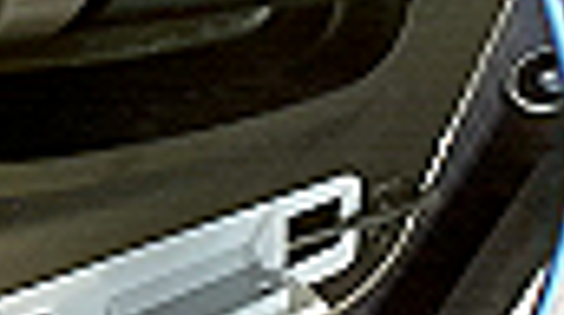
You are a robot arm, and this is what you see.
<question>Give me the range from the camera to the point at [88, 272].</question>
<answer>20.0 centimetres.</answer>
<question>Is the point at [442, 114] farther from the camera than the point at [108, 62]? (Y/N)</question>
<answer>Y.</answer>
<question>I need to know which of the point at [449, 265] and the point at [285, 246] is farther from the camera.</question>
<answer>The point at [449, 265].</answer>
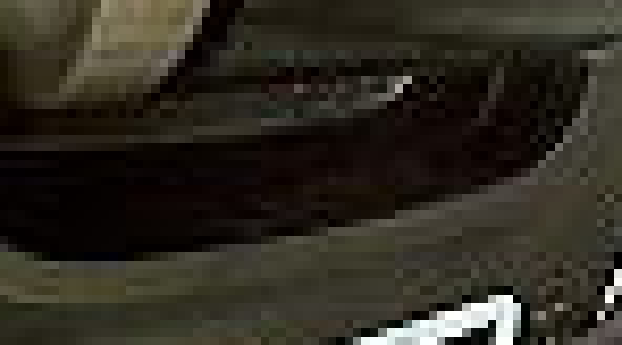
<question>Give me the range from the camera to the point at [172, 71].</question>
<answer>12.7 centimetres.</answer>
<question>Is the point at [483, 256] farther from the camera than the point at [256, 29]? (Y/N)</question>
<answer>Y.</answer>
<question>I need to know which of the point at [273, 248] and the point at [483, 172] is farther from the camera.</question>
<answer>The point at [483, 172].</answer>
